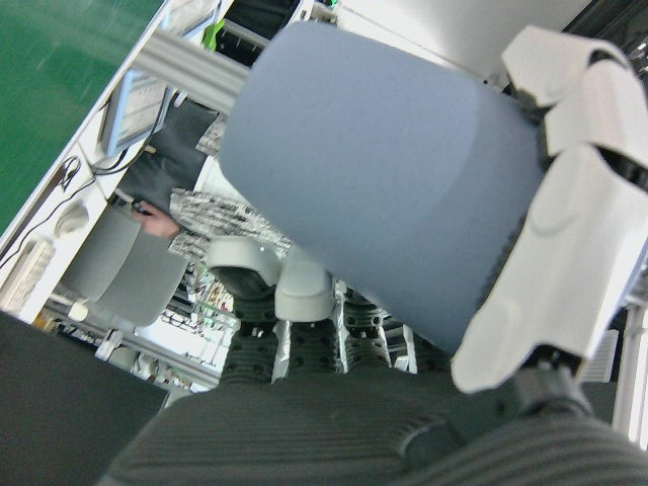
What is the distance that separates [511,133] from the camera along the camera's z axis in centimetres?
10.1

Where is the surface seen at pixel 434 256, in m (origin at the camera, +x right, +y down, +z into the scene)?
(0.024, 0.002, 0.101)

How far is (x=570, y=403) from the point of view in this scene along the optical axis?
6.4 cm

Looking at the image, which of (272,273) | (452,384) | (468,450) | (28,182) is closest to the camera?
(468,450)

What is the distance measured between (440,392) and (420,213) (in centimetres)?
3.7

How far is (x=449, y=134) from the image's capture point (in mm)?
100

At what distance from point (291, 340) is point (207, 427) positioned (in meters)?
0.076

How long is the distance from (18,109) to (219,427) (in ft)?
0.909

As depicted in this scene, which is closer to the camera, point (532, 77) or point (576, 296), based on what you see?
point (576, 296)

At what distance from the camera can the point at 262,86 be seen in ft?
0.368

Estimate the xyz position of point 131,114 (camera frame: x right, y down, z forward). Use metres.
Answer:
(-0.376, -0.255, 0.908)

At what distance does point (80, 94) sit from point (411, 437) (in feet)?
1.122

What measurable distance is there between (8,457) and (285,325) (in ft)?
1.901

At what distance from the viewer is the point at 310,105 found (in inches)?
4.24

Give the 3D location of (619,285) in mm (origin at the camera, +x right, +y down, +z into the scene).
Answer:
(44, 6, 70)

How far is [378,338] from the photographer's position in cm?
18.5

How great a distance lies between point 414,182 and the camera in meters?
0.100

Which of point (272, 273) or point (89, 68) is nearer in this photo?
point (272, 273)

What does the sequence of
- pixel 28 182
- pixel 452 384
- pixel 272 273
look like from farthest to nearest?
pixel 28 182 → pixel 272 273 → pixel 452 384

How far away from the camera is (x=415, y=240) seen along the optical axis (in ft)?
0.333

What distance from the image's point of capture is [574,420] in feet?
0.205

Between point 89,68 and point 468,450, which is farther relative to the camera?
point 89,68
